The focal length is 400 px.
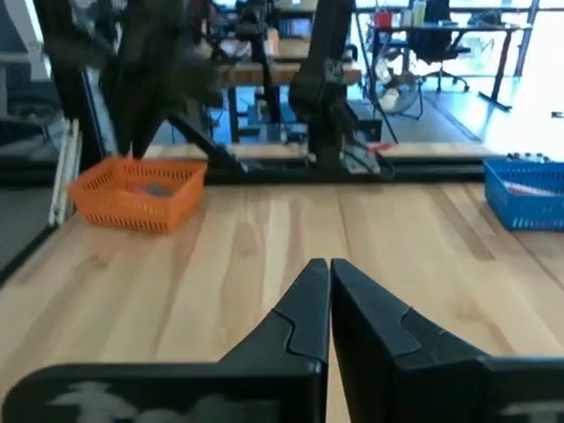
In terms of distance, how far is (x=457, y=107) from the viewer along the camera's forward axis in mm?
3987

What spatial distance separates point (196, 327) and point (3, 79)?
8.783 ft

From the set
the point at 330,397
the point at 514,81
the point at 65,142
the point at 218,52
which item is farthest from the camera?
the point at 514,81

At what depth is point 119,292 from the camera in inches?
16.45

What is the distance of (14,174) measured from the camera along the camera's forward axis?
644 mm

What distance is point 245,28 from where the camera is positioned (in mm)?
1449

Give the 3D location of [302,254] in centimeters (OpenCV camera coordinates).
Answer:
(2.4, 5.0, 47.0)

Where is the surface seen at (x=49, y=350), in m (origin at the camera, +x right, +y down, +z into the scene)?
(-0.201, 0.120, 0.351)

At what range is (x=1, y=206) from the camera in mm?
588

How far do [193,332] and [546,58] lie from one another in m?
4.91

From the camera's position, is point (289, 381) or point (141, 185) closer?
point (289, 381)

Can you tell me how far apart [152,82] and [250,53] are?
135.9 cm

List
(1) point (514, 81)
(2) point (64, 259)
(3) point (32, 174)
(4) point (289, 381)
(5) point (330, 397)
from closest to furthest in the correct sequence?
(4) point (289, 381), (5) point (330, 397), (2) point (64, 259), (3) point (32, 174), (1) point (514, 81)

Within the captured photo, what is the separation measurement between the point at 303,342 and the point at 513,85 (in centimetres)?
502.6

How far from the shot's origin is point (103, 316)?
1.265 feet

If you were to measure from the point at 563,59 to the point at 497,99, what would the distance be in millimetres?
810

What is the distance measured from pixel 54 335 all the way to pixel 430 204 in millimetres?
484

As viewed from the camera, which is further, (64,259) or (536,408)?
(64,259)

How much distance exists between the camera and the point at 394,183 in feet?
2.07

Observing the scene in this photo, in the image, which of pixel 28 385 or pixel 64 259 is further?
pixel 64 259

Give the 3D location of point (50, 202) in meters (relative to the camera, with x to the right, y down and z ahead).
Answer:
(-0.338, -0.013, 0.596)

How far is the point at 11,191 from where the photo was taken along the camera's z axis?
0.63 metres

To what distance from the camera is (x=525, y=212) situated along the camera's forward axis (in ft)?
1.59
